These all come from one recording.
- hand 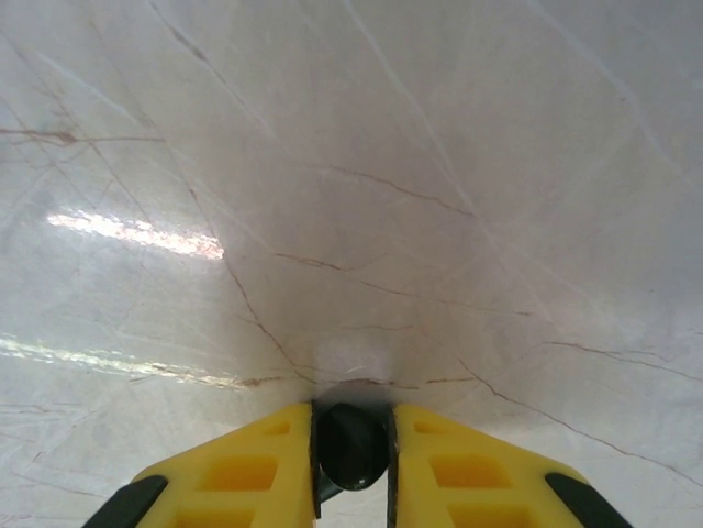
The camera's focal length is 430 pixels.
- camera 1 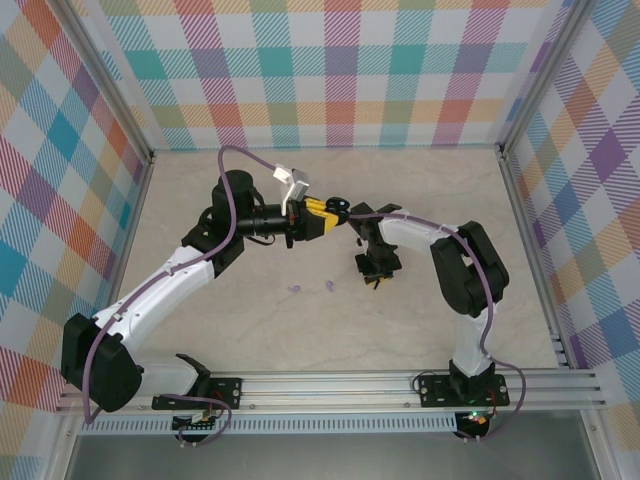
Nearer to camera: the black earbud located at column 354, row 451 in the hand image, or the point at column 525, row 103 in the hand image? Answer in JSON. {"answer": "point at column 525, row 103 in the hand image"}
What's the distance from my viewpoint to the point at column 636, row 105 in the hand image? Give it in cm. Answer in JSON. {"answer_cm": 6.0}
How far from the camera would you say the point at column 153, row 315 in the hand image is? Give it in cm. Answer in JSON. {"answer_cm": 7.9}
